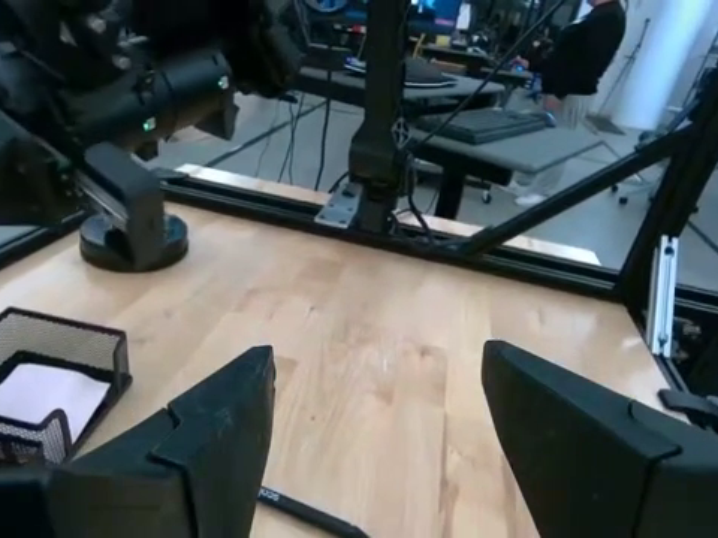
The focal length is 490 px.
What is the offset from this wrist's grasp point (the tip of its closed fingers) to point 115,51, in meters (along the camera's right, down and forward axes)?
(-0.119, -0.123, 0.113)

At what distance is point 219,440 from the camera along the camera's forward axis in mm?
68

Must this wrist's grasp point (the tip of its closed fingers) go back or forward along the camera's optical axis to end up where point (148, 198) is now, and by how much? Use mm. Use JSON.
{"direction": "forward", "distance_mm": 95}

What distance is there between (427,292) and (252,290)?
217mm

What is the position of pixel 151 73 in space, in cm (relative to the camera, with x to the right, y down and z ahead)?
(-11.3, -10.6, 25.7)

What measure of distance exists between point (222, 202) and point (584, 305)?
531mm

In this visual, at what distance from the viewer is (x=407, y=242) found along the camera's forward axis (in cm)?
69.7

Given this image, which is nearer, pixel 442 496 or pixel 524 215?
pixel 442 496

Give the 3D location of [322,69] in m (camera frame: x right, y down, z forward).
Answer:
(-0.097, -0.520, 1.261)

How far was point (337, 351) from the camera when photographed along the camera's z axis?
48.0 cm

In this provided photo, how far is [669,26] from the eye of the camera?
4067mm

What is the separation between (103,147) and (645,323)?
630 mm

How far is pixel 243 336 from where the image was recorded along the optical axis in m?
0.475

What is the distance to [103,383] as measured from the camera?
37.4cm

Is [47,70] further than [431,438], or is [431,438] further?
[431,438]

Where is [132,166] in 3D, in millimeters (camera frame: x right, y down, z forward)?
(-99, -45, 205)

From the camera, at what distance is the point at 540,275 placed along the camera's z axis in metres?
0.680

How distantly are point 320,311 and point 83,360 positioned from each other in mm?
241

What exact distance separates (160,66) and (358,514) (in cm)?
30.8

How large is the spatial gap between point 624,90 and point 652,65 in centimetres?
26.5

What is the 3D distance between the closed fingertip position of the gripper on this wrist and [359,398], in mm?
331

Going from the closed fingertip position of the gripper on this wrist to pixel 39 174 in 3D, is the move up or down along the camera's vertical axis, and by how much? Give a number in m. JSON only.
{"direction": "up", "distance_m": 0.064}

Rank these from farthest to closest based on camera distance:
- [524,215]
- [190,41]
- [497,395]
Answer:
[524,215], [190,41], [497,395]

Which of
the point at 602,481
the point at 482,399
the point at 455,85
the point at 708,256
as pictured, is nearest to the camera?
the point at 602,481

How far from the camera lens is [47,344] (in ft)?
1.267

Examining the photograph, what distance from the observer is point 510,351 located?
0.099 meters

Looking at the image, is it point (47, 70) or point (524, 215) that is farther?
point (524, 215)
